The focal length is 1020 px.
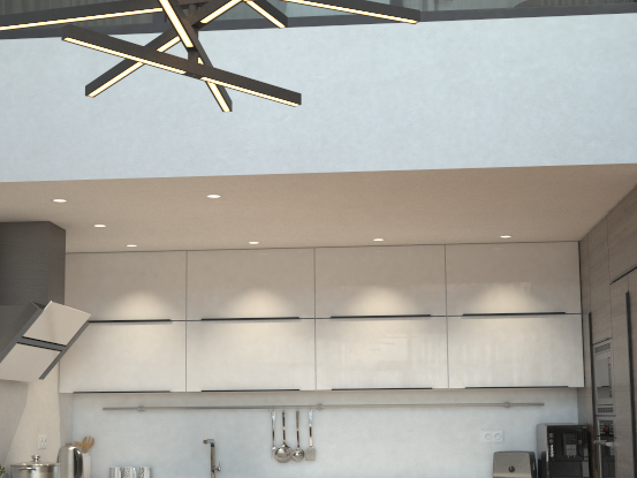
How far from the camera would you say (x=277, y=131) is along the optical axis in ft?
15.7

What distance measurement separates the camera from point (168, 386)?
6706 mm

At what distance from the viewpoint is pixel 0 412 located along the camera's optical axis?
5.77 metres

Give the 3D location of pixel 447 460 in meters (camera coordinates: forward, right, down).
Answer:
(6.79, 0.87, 1.48)

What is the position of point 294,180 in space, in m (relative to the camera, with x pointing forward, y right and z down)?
(4.87, -0.11, -0.28)

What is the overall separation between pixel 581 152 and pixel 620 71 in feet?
1.36

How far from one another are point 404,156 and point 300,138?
0.49m

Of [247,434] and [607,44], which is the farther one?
[247,434]

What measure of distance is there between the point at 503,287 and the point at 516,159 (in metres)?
2.11

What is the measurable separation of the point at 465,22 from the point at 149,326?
3124 millimetres

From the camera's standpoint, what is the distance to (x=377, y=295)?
6.70 m

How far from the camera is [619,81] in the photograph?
468 cm

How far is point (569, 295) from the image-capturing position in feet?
21.6

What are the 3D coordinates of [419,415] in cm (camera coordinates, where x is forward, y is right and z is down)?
(686, 69, 119)

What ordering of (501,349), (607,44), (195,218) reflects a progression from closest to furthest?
(607,44) < (195,218) < (501,349)

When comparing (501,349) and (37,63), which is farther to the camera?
(501,349)

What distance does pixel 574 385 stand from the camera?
21.3ft

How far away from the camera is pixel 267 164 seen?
475cm

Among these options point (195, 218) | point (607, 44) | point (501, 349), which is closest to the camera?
point (607, 44)

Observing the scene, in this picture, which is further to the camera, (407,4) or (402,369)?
(402,369)

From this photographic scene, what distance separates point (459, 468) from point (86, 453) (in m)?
2.51

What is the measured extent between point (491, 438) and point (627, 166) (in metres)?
2.70

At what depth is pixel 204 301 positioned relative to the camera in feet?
22.3
